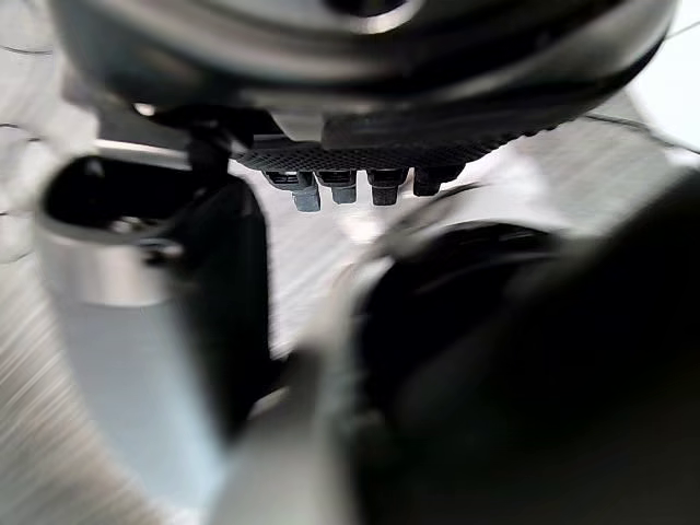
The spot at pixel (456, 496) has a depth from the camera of 5.8 centimeters.
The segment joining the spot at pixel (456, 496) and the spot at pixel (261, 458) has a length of 3.6 centimeters.
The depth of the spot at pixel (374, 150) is 8.2 centimeters.
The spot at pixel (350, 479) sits 6.5 centimeters from the camera.
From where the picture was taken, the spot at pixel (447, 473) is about 6.1 centimeters away.
